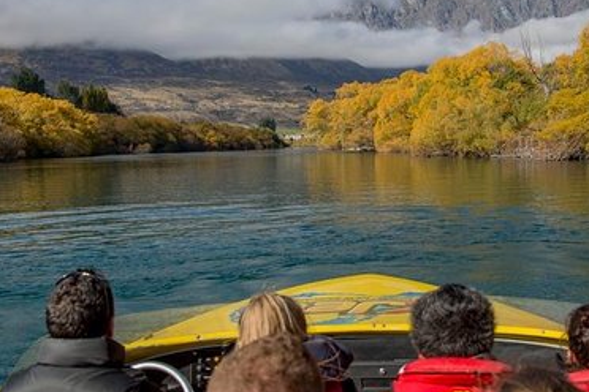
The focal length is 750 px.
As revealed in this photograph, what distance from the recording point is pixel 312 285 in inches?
329

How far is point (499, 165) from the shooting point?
5246 centimetres

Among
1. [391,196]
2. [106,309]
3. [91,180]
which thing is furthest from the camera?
[91,180]

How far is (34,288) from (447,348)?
12.0 meters

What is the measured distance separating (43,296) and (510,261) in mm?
9011

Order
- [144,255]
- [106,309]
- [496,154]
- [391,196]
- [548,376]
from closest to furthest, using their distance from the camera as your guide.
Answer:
[548,376], [106,309], [144,255], [391,196], [496,154]

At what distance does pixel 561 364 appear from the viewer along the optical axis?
411 cm

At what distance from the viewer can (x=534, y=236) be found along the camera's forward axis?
18332 mm

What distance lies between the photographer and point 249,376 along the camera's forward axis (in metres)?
2.05

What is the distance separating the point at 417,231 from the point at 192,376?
49.0 feet

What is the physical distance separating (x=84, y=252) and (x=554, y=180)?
2458 centimetres

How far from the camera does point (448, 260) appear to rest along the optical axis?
15.9 metres

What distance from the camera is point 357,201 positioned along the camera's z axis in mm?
28758

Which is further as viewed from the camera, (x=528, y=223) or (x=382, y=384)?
(x=528, y=223)

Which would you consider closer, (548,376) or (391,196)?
(548,376)

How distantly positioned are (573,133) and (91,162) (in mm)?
45295

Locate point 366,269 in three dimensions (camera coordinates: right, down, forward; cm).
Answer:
(148, 150, 1536)

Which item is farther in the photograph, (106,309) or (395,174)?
(395,174)

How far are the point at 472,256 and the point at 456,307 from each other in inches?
509

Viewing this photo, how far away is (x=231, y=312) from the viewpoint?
21.2 ft

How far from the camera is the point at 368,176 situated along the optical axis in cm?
4580

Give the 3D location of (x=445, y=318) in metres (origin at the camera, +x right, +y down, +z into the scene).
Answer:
(0.72, 0.58, 3.55)

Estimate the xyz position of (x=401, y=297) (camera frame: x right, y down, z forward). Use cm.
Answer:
(103, 98, 722)
